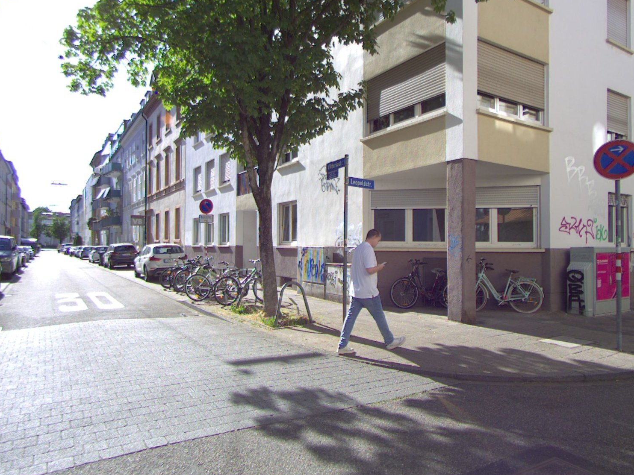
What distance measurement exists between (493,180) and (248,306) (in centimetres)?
653

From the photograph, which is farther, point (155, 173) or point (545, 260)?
point (155, 173)

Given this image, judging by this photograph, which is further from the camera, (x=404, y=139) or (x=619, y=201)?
(x=619, y=201)

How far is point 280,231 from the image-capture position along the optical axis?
14554 mm

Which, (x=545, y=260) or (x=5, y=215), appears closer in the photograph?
(x=545, y=260)

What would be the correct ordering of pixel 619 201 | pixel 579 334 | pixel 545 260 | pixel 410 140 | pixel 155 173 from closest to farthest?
1. pixel 579 334
2. pixel 410 140
3. pixel 545 260
4. pixel 619 201
5. pixel 155 173

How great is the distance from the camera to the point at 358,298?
6.07 meters

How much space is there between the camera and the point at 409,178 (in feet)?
35.0

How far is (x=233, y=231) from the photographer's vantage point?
17583 millimetres

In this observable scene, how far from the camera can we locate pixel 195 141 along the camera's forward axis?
22.1 m

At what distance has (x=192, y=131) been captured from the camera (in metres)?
8.65

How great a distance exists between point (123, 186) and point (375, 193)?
124ft

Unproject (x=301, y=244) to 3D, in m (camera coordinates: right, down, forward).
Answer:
(-0.49, 0.19, 12.32)

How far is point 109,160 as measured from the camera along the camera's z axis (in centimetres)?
4286

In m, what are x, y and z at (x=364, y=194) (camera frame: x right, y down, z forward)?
(1.20, -1.06, 10.85)

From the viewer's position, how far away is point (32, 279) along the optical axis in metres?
15.9

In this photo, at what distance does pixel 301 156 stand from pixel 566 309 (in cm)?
795

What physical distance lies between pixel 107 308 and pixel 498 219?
1058 cm

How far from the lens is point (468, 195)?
848cm

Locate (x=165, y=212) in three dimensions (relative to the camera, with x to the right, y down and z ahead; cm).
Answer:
(-1026, -160, 2792)

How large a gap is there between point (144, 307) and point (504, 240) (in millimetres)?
8667

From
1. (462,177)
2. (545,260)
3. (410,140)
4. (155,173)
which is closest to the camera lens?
(462,177)

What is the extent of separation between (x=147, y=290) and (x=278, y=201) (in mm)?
5136
